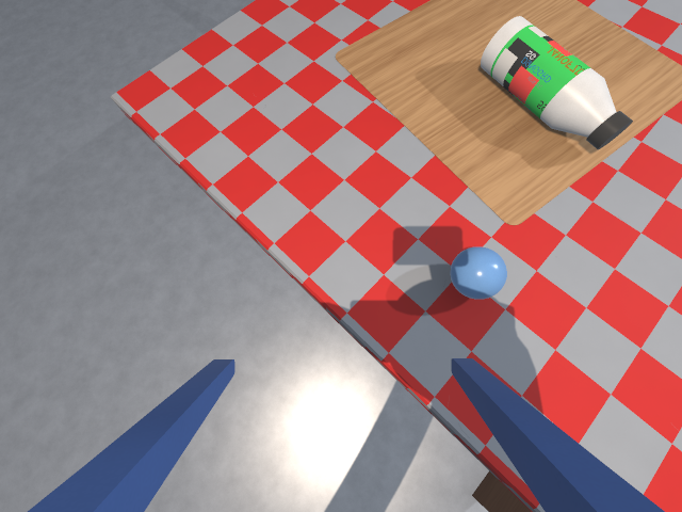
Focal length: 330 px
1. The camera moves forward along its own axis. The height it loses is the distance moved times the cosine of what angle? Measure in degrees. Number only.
21
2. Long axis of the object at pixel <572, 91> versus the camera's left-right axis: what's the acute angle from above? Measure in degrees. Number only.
57
